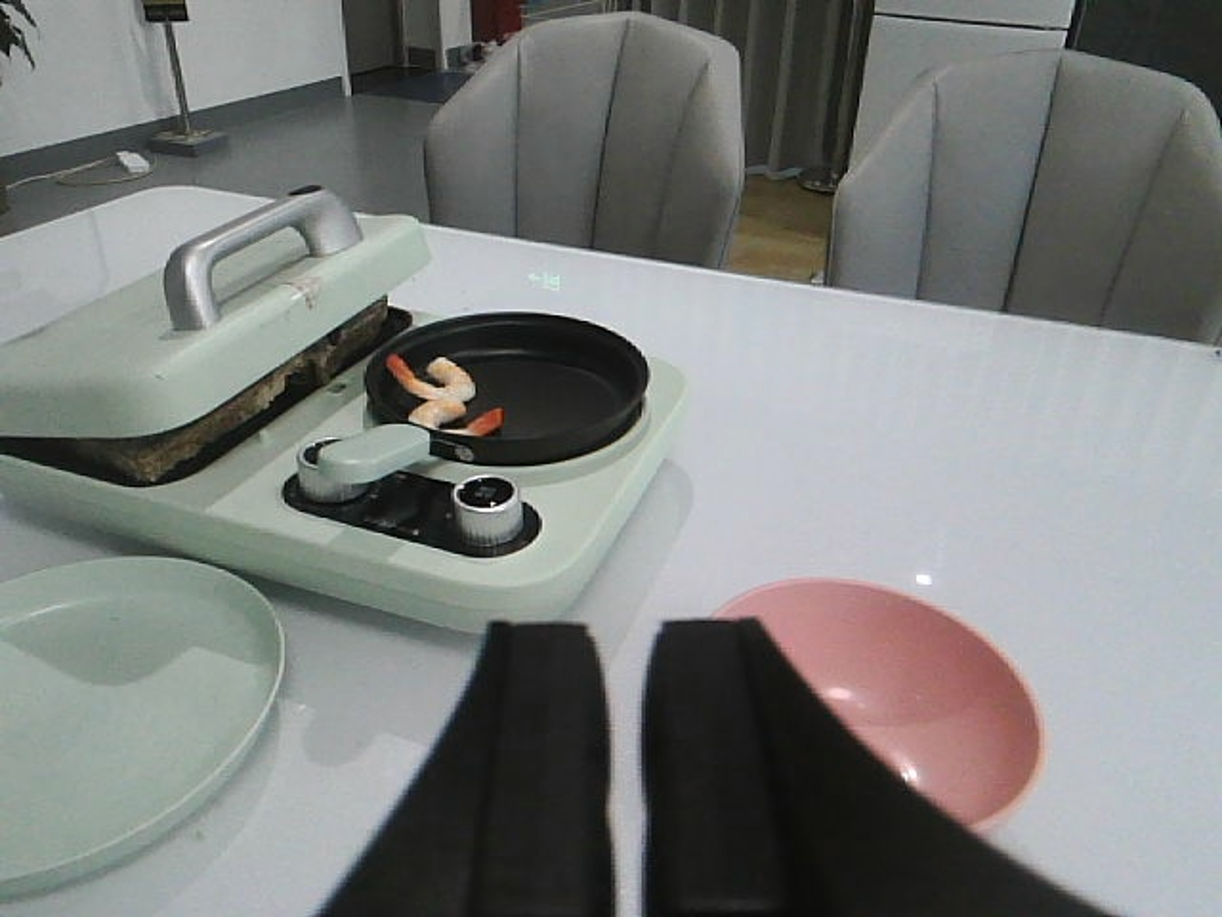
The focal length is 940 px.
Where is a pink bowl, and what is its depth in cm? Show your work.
Position in the image: (898, 698)
Endpoints: (795, 578), (1030, 782)
Span in pixels = sqrt((1030 - 795)^2 + (782 - 578)^2) = 311 px
True span: about 12.4 cm
Depth = focal length * true span / span in pixels = 940 * 12.4 / 311 = 37.5 cm
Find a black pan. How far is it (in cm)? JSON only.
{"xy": [518, 383], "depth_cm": 58.5}
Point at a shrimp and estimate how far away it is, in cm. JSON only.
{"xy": [442, 388], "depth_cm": 55.0}
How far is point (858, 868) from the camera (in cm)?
6.5
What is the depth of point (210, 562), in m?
0.48
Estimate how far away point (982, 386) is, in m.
0.72
